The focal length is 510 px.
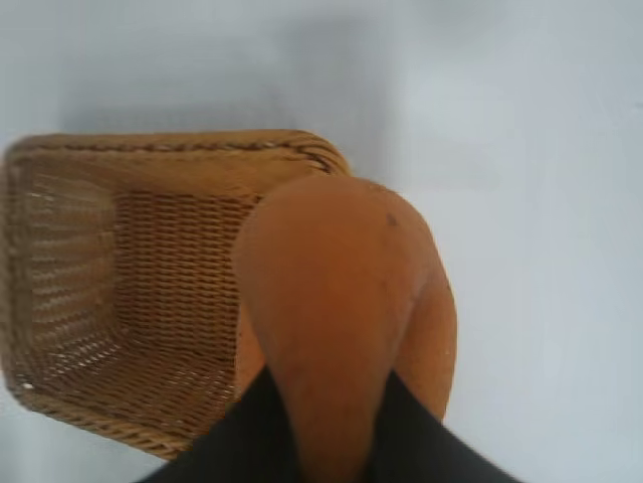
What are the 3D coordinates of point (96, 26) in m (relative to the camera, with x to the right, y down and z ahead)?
(-0.189, -0.168, 0.432)

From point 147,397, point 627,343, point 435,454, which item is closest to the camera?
point 435,454

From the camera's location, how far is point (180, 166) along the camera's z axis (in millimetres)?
311

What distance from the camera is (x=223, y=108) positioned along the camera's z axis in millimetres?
378

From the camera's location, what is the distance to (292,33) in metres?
0.353

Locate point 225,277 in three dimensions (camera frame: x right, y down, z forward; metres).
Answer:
(-0.072, 0.034, 0.374)

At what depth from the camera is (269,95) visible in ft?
1.184

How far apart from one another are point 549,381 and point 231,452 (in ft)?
0.849

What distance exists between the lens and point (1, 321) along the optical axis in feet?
1.216

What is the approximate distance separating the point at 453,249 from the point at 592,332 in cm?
8.4

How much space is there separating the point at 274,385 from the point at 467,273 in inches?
9.14

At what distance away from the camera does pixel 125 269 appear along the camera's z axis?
0.418m

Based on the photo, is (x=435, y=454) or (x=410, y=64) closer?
(x=435, y=454)

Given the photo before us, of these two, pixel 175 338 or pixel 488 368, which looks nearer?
pixel 488 368

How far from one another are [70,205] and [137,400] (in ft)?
0.521

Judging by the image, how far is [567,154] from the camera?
0.281 m

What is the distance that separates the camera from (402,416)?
0.082 metres

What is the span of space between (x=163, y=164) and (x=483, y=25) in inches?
8.13

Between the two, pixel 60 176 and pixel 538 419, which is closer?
pixel 538 419

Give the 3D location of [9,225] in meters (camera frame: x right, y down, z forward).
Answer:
(-0.223, -0.003, 0.368)

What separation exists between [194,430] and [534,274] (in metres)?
0.220

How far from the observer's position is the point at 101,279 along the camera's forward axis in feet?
1.371

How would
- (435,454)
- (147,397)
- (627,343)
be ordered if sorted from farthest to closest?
1. (147,397)
2. (627,343)
3. (435,454)
